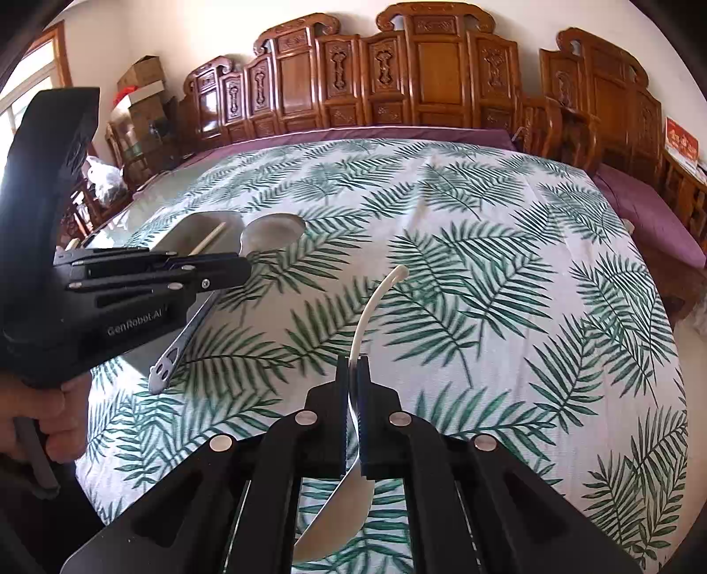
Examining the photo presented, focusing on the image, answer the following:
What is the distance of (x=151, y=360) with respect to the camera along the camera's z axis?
0.190 metres

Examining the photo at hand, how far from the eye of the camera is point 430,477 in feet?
0.169

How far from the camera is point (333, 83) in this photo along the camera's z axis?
3.236 feet

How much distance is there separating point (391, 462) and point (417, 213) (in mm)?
302

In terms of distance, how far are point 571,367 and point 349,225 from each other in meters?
0.279

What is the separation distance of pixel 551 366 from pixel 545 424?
0.049m

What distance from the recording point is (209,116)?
4.273 ft

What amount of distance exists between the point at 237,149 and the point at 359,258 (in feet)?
4.335

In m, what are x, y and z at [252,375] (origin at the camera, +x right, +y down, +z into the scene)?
(-0.080, 0.063, 0.204)

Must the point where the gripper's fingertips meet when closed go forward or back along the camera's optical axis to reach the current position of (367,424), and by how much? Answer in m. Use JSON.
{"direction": "back", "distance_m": 0.053}

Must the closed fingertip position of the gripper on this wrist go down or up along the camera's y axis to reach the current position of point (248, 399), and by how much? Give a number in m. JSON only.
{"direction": "down", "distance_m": 0.042}

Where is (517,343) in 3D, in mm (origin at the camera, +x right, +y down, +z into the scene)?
(131, 36, 185)

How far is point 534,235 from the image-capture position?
264mm

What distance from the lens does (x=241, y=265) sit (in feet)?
0.520

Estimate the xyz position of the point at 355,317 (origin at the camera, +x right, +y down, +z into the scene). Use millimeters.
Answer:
(3, 16, 228)

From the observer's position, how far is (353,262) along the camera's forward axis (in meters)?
0.273

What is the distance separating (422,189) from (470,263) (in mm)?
162

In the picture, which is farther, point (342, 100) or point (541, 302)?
point (342, 100)

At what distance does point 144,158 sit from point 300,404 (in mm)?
1994

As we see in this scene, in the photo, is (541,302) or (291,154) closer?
(541,302)

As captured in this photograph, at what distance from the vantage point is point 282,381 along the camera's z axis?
0.647 feet

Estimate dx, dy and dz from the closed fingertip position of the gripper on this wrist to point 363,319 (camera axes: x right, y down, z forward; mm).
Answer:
(5, -25, 13)

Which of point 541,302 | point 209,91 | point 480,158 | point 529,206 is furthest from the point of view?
point 209,91

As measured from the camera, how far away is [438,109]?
90.3 cm

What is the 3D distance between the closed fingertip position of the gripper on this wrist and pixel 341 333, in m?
0.091

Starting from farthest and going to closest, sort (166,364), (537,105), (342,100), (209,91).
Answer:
(209,91)
(342,100)
(537,105)
(166,364)

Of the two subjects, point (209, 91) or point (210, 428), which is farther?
point (209, 91)
